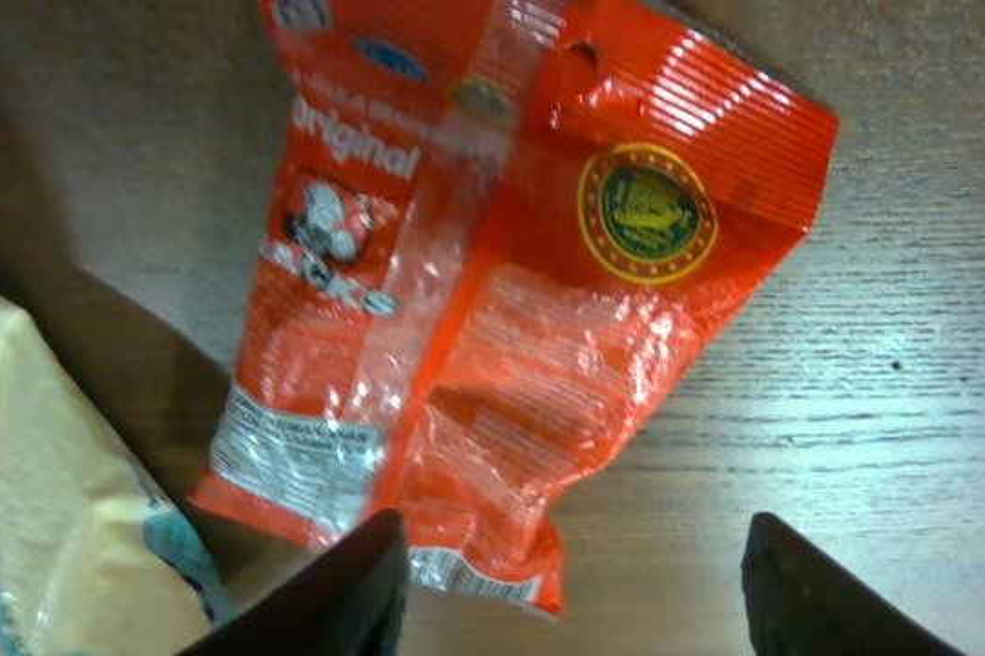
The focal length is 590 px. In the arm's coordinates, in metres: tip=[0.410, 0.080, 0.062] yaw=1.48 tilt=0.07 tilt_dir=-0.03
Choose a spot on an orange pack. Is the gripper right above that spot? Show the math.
Orange pack: at (548, 188)
Spot straight below the gripper: (572, 406)
Gap right in the picture ~ -0.005 m
Gap up in the picture ~ 0.046 m
Picture right, in the arm's axes = (cos(yaw), sin(yaw)) = (cos(1.48), sin(1.48)) = (0.091, 0.996)
Picture up, in the arm's axes = (-sin(yaw), cos(yaw)) = (-0.996, 0.091)
Move = gap right * picture right + gap up * picture up = -0.005 * (0.091, 0.996) + 0.046 * (-0.996, 0.091) = (-0.046, -0.001) m
Goal = tip + move = (0.410, 0.080) + (-0.046, -0.001) = (0.364, 0.079) m
Length of the move = sqrt((-0.046)**2 + (-0.001)**2) = 0.046 m
Lined up (within 0.02 m)? 0.046 >= 0.02, so no
